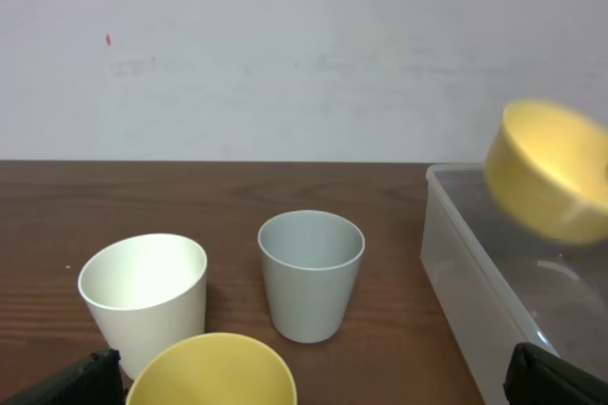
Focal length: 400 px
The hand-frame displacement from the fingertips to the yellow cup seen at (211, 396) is 5 cm left, 11 cm down and 9 cm forward.
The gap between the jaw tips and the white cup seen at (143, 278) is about 23 cm.
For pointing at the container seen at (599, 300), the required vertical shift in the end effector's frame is down.
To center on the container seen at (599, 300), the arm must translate right.
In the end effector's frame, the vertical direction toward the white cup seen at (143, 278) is down.
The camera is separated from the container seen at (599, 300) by 37 cm.
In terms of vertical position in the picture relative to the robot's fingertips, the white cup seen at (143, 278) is further up.
